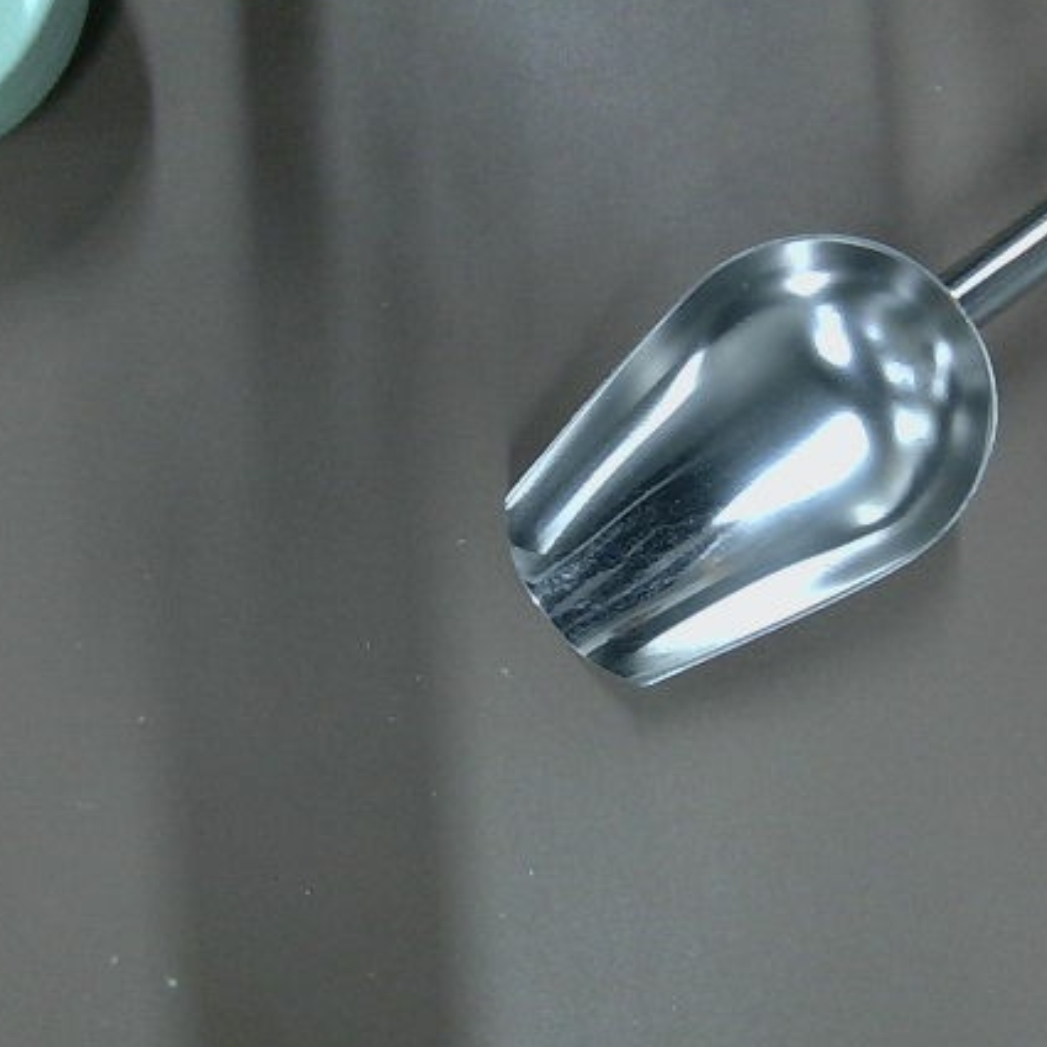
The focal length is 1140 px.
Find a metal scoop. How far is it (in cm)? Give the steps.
Position in the image: (787, 442)
Edges: (791, 239), (992, 440)
Size in pixels = sqrt((992 - 791)**2 + (440 - 239)**2) = 284 px
True size ~ 7.8 cm
Depth = focal length * true size / size in pixels = 1140 * 7.8 / 284 = 31.3 cm
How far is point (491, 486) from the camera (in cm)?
35.5
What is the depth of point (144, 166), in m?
0.36
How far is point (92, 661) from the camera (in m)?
0.36
